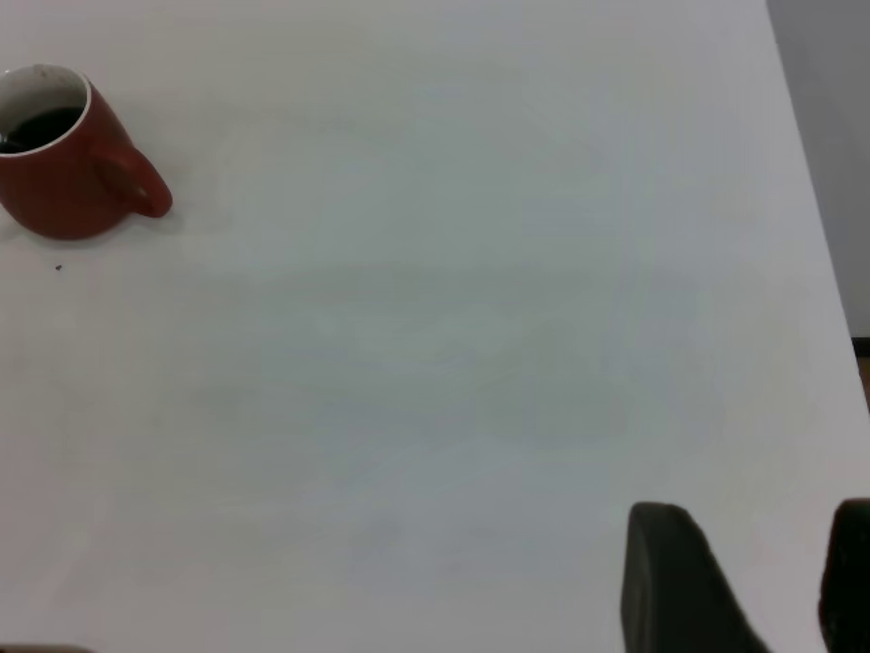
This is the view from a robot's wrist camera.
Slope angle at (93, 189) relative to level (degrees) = 90
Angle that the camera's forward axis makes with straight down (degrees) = 30
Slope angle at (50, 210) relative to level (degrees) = 88
